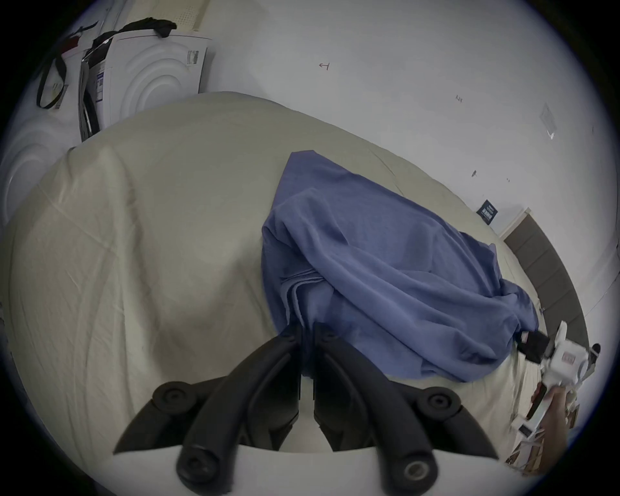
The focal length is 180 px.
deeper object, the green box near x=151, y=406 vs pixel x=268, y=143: no green box in view
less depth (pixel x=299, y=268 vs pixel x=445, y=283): pixel x=299, y=268
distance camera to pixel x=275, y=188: 22 centimeters
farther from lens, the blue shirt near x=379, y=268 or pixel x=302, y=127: pixel x=302, y=127
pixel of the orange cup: orange cup not visible
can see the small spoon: 0
